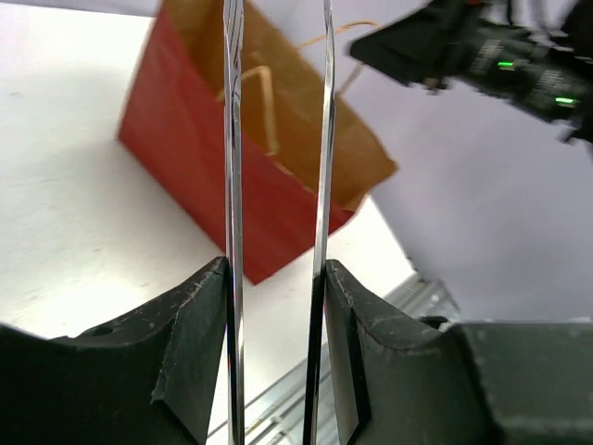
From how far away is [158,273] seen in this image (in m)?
0.510

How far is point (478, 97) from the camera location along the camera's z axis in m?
0.680

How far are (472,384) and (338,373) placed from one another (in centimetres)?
7.6

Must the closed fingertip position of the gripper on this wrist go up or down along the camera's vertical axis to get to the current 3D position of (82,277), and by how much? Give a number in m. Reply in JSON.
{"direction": "down", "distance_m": 0.048}

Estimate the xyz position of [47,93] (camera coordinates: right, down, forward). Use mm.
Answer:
(-356, -195, 529)

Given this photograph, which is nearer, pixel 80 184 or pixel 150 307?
pixel 150 307

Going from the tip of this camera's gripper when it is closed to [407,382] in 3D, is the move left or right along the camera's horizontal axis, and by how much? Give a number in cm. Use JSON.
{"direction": "right", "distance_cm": 2.1}

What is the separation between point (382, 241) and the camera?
0.803 m

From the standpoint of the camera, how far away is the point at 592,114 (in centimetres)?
30.1

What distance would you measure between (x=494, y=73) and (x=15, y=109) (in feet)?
1.931

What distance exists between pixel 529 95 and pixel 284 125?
29.4cm

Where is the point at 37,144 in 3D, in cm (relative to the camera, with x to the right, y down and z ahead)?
(-34.5, -11.2, 49.2)

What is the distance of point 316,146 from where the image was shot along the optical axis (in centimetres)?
50.3

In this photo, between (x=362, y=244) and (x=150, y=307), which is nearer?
(x=150, y=307)

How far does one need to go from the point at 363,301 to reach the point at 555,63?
34.0cm

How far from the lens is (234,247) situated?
0.146 meters

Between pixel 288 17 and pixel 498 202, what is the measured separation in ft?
2.191

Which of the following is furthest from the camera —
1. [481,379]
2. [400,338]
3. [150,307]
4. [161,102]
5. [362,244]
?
[362,244]

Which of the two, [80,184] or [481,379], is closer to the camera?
[481,379]

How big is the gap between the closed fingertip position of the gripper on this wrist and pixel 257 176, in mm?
271

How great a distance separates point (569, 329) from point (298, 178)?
53.5 centimetres

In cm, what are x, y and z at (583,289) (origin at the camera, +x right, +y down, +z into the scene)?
(53.7, 11.6, 65.7)

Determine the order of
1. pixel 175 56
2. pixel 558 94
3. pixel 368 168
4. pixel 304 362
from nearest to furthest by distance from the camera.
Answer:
pixel 558 94 < pixel 175 56 < pixel 368 168 < pixel 304 362

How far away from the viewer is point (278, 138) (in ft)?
1.763

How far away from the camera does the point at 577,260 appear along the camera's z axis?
0.649 metres

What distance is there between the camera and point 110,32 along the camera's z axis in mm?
637

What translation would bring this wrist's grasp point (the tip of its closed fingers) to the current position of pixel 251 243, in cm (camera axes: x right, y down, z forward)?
(-4.8, 0.8, 36.7)
